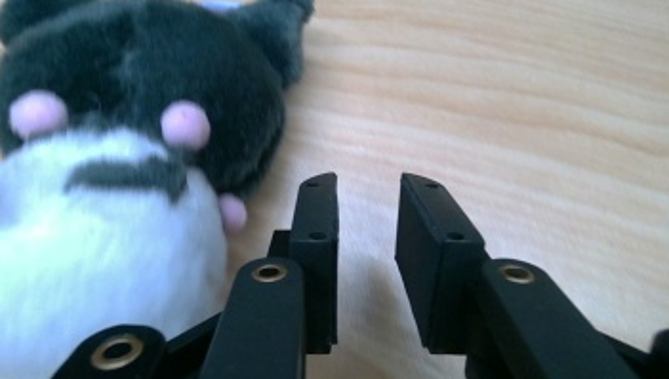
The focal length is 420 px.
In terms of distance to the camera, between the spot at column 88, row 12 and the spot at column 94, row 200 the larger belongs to the spot at column 88, row 12.
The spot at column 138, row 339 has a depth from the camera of 5 cm.
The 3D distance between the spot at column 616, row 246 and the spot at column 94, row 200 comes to 14 cm.
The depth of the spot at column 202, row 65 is 9 cm.
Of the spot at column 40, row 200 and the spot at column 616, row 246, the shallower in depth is the spot at column 40, row 200.
